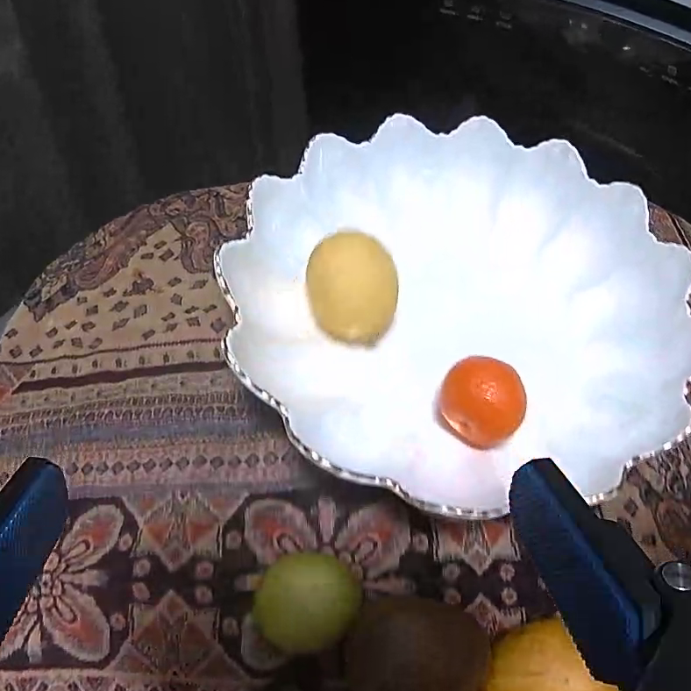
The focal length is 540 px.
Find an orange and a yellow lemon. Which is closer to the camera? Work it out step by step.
Orange: at (481, 401), depth: about 25.1 cm
Yellow lemon: at (351, 287), depth: about 29.1 cm
Comparison: 25.1 < 29.1
Answer: orange
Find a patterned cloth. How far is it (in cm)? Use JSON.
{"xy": [138, 379], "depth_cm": 32.1}
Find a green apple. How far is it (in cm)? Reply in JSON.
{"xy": [306, 600], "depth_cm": 19.9}
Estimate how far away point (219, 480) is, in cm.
27.6
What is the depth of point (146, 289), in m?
0.372
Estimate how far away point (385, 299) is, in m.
0.298
